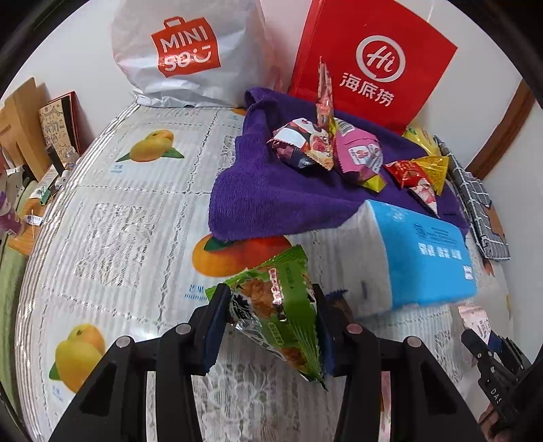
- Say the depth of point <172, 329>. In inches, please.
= 2.8
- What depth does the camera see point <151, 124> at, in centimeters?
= 22.9
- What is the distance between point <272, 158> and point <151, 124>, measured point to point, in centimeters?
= 19.4
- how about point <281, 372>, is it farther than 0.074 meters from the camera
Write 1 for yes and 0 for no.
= 1
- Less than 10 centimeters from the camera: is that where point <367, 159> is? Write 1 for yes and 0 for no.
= 0
